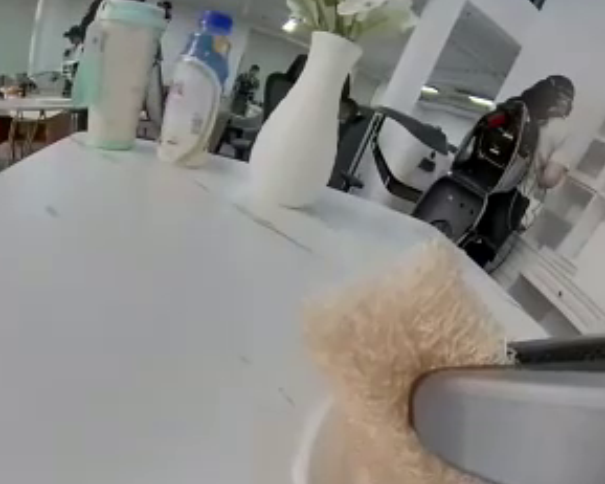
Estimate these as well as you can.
How much distance lies between the bottle @ 191,89 and the scrubber @ 384,353, point to point?
Options: 411 millimetres | 802 millimetres | 211 millimetres
411 millimetres

What's the distance to the scrubber @ 384,353 from the camera position?
Options: 82 millimetres | 390 millimetres | 179 millimetres | 849 millimetres
82 millimetres

Find the distance between the spot at pixel 451,361 and the spot at pixel 382,63.
Options: 5925 millimetres | 12683 millimetres | 27150 millimetres | 58117 millimetres
5925 millimetres

The spot at pixel 484,422 further away than the bottle @ 191,89?
Options: No | Yes
No

What's the camera's distance to the spot at pixel 82,242?
Options: 205 millimetres | 52 millimetres | 103 millimetres
205 millimetres

From the camera, how far is the spot at pixel 402,273?
Options: 141 millimetres | 388 millimetres | 234 millimetres | 85 millimetres
85 millimetres

I'm trying to tell which is farther from the camera, the spot at pixel 382,63 or the spot at pixel 451,361.
Options: the spot at pixel 382,63 | the spot at pixel 451,361
the spot at pixel 382,63

